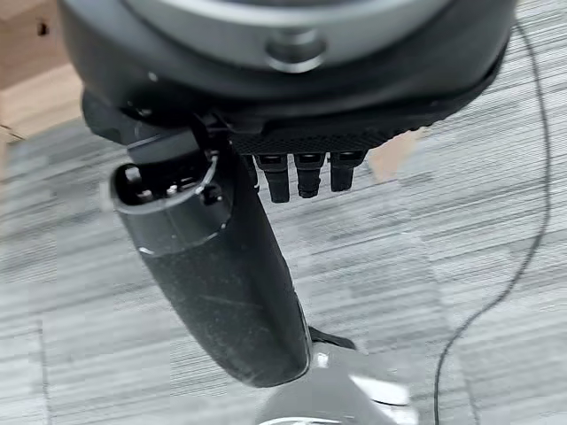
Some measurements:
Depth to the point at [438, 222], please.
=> Around 0.569m.
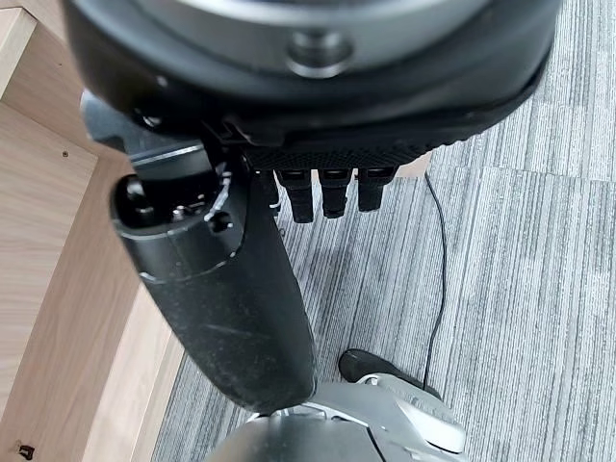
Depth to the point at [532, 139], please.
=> Around 0.588m.
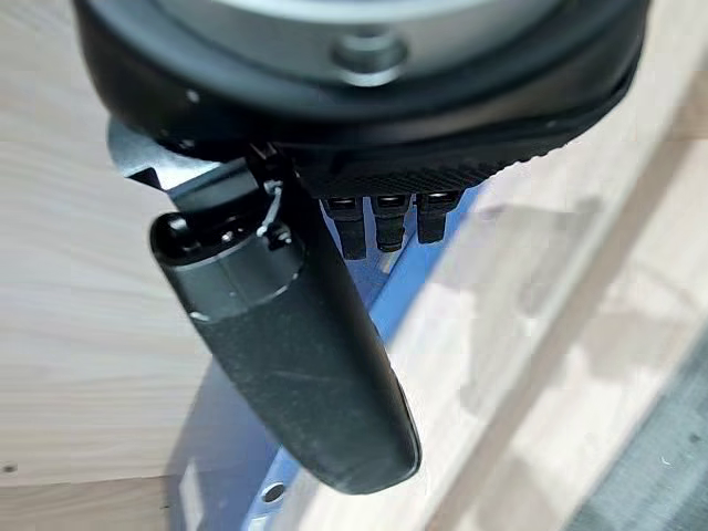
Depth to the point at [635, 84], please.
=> Around 0.172m.
